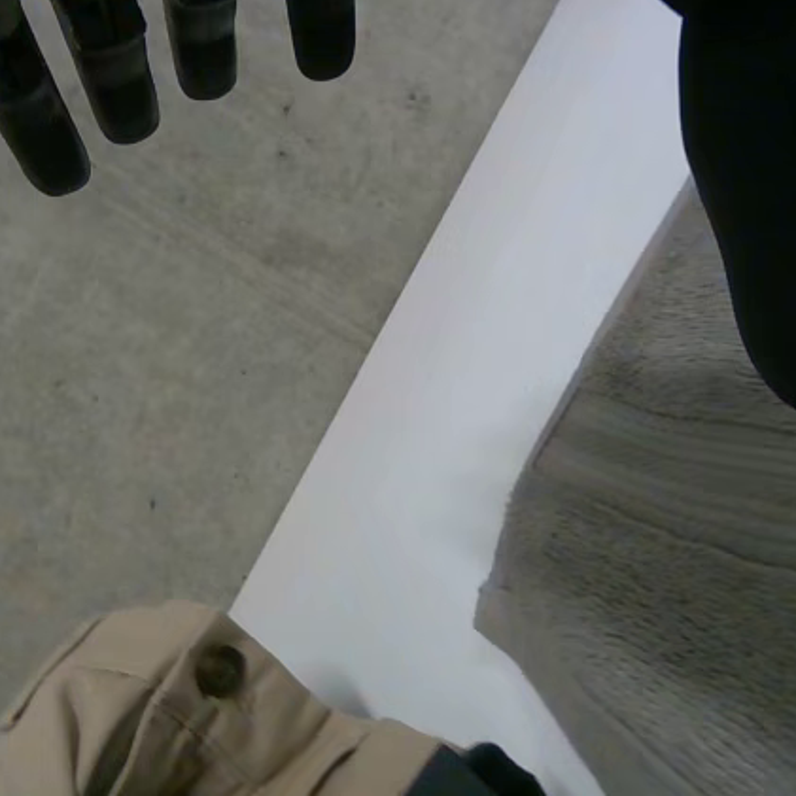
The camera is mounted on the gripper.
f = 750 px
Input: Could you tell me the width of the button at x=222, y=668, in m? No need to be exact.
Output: 0.02 m.
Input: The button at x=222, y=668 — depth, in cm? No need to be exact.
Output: 27 cm.
